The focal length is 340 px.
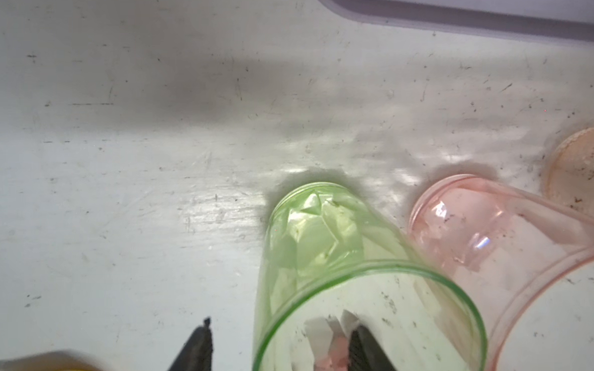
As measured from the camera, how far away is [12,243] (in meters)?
0.156

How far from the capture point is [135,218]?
0.530 ft

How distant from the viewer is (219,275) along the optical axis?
18.2cm

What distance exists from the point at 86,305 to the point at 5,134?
3.49 inches

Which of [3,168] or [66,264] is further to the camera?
[66,264]

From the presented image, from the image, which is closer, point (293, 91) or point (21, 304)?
point (293, 91)

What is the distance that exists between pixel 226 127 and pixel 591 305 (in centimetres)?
17.1

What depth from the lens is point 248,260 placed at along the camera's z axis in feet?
0.595

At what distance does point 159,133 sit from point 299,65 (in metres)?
0.069

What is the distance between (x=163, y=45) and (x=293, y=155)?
0.073 metres

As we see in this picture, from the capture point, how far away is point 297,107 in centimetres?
15.3

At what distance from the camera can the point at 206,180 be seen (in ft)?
0.524

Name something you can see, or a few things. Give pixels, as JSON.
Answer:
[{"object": "green glass", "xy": [320, 253]}]

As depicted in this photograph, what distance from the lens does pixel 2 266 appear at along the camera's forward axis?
0.160m

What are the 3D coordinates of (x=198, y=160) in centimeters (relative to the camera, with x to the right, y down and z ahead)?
(-4.6, -1.1, 15.5)

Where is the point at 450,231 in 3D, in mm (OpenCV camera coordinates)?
(65, 18, 151)

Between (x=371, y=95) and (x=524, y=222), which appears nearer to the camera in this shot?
(x=524, y=222)

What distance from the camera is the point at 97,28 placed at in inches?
5.02
